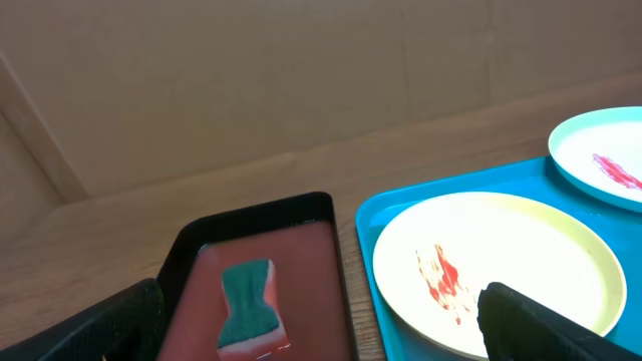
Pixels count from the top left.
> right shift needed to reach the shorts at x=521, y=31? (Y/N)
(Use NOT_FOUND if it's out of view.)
NOT_FOUND
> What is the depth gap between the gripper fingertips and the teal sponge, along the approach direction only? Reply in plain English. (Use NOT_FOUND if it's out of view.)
About 0.144 m along the axis.
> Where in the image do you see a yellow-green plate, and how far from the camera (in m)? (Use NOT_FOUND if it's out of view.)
x=498, y=270, 0.284 m
